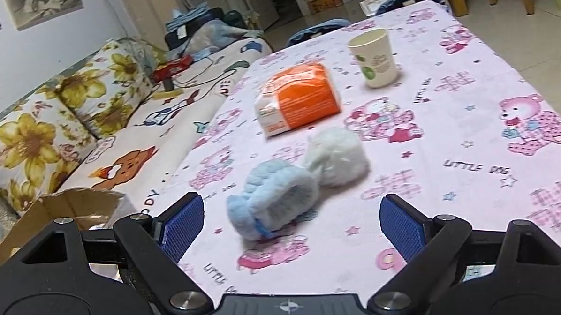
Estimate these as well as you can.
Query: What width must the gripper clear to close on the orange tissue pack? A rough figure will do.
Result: About 12 centimetres.
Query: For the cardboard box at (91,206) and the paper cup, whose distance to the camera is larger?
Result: The paper cup.
